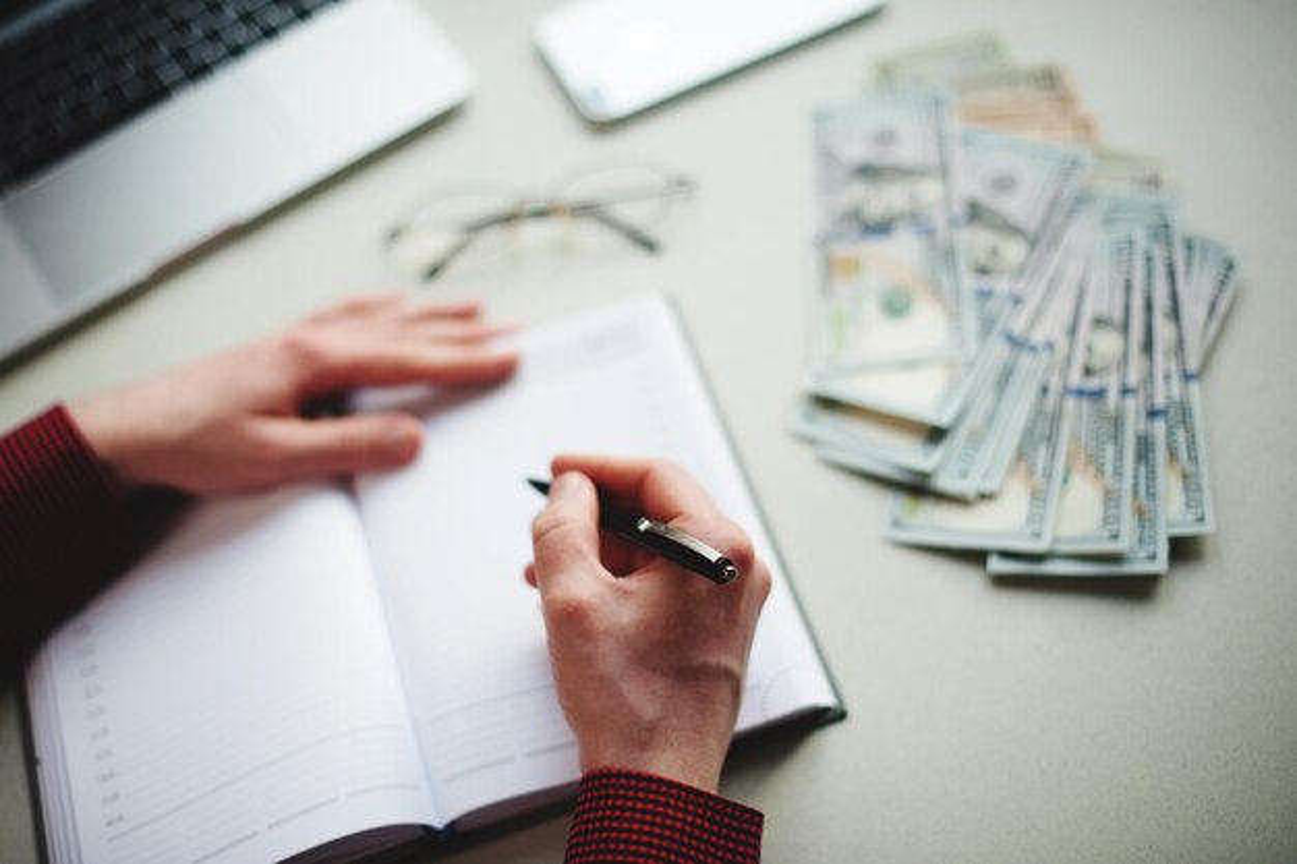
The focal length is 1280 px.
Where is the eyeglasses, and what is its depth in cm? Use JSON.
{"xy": [566, 208], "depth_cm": 59.9}
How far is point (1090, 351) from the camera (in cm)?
52.4
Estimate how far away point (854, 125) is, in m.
0.600
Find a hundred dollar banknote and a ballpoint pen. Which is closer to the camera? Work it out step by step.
Hundred dollar banknote: pixel (1144, 479), depth ≈ 49.2 cm
Ballpoint pen: pixel (659, 539), depth ≈ 42.4 cm
Comparison: 42.4 < 49.2
Closer to the camera: ballpoint pen
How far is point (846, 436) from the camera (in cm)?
52.2
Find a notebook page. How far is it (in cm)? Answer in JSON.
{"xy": [487, 545], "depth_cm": 49.7}
